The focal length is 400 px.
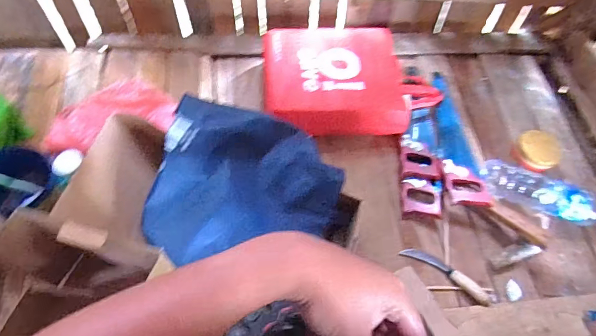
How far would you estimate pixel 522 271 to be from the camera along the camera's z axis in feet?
2.96

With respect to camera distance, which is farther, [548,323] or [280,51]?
[280,51]

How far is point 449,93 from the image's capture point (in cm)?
119.0

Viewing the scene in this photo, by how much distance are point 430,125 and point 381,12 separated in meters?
0.46

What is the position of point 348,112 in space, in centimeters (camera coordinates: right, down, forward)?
(13.1, -14.4, 103.4)

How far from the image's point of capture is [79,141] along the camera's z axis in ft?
3.12

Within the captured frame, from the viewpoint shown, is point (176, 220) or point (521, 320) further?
point (521, 320)

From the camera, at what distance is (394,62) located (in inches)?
42.70

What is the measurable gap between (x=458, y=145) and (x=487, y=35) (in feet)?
1.97

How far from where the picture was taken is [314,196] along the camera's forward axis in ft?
2.67

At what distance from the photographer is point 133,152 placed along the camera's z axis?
818 millimetres

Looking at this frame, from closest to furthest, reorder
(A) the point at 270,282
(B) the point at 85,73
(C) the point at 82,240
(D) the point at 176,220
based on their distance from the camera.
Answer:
(A) the point at 270,282, (C) the point at 82,240, (D) the point at 176,220, (B) the point at 85,73

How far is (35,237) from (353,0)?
1064 millimetres

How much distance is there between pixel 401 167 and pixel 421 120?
0.17 m

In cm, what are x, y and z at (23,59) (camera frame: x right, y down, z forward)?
(-75.1, -29.6, 109.3)

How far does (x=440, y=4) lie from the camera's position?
127.6 centimetres

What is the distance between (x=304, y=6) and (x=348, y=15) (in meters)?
0.15

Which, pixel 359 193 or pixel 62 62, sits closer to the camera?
pixel 359 193

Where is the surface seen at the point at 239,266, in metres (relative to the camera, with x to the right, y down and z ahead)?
(-0.043, 0.072, 0.293)

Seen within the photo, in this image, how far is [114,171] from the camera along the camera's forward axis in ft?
2.58

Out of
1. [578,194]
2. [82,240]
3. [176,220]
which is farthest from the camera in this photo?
[578,194]

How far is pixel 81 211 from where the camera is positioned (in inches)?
28.78

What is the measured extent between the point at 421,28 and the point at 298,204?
0.87 metres
